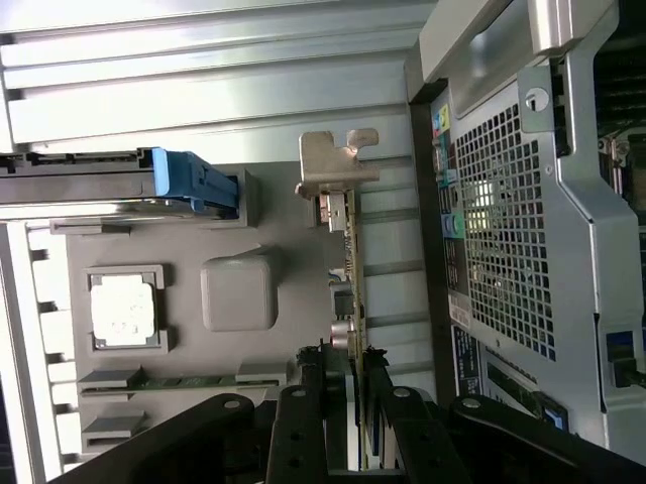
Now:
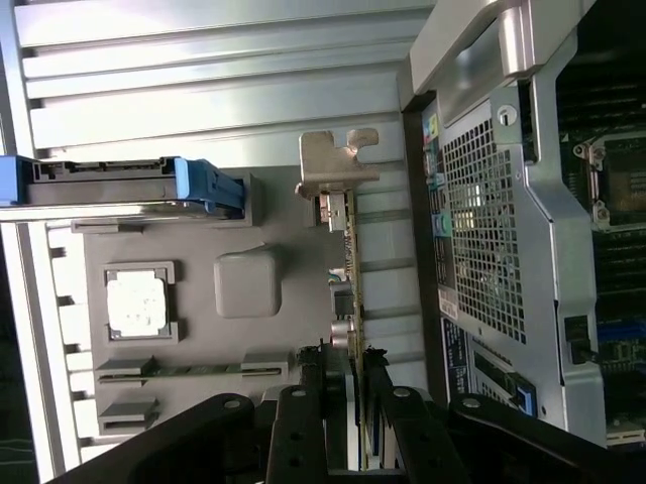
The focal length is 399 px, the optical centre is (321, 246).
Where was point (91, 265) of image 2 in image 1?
[74, 269]
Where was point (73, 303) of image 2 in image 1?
[56, 309]
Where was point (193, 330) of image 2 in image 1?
[184, 338]
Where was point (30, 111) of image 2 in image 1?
[9, 102]
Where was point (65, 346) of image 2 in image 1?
[47, 355]
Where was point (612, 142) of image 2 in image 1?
[636, 136]
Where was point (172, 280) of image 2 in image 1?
[161, 285]
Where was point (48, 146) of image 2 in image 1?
[29, 141]
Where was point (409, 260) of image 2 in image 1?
[416, 263]
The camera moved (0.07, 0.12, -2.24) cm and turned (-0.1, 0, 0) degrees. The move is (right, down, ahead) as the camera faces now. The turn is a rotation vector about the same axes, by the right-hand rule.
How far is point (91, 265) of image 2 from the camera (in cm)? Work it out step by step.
In image 1: (74, 269)
Lens distortion: small
With the camera's turn undone = (74, 269) rotated by (0.1, 0, 0) degrees = (74, 268)
Parallax in x = 74 - 91 = -17 px
Pixels from centre = 74 - 321 = -247 px
Depth = (focal length * move right - pixels from centre * move ahead) / parallax = (399 * 0.07 - (-247) * (-2.24)) / (-17) = (27.93 - 553.28) / (-17) = -525.35 / (-17) = 30.9 cm
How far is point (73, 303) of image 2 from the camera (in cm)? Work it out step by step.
In image 1: (56, 309)
Lens distortion: small
With the camera's turn undone = (56, 309) rotated by (0.1, 0, 0) degrees = (56, 308)
Parallax in x = 56 - 73 = -17 px
Pixels from centre = 56 - 321 = -265 px
Depth = (focal length * move right - pixels from centre * move ahead) / parallax = (399 * 0.07 - (-265) * (-2.24)) / (-17) = (27.93 - 593.6) / (-17) = -565.67 / (-17) = 33.3 cm
